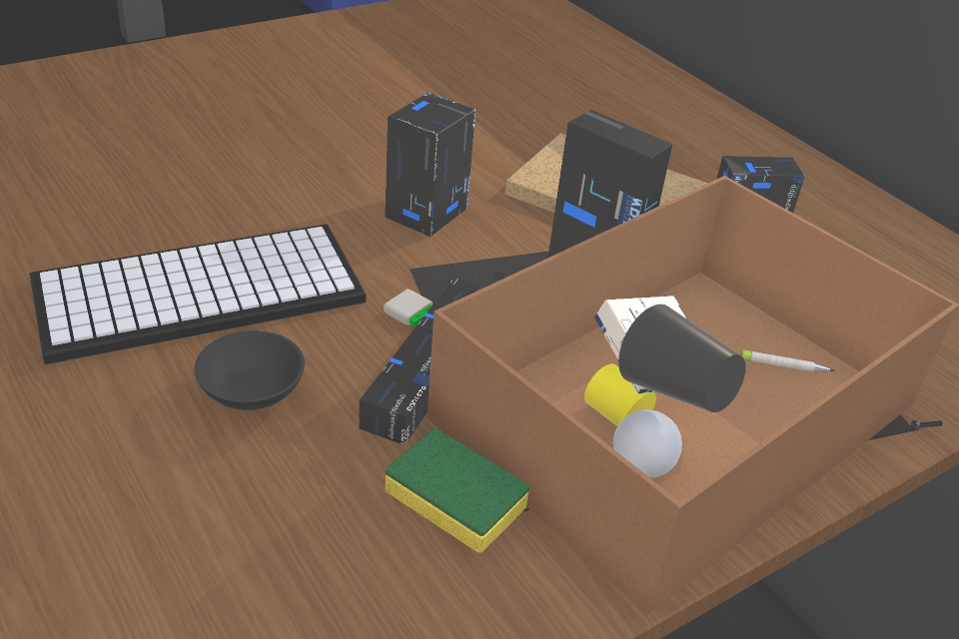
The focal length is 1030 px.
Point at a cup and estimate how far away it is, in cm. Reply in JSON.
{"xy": [680, 360], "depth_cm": 79.1}
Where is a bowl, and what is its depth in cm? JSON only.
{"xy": [250, 369], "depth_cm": 93.1}
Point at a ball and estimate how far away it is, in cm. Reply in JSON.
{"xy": [648, 441], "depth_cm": 83.0}
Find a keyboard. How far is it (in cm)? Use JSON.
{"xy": [190, 292], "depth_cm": 99.2}
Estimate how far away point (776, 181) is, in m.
1.108
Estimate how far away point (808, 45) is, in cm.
131.9
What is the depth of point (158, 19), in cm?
312.2
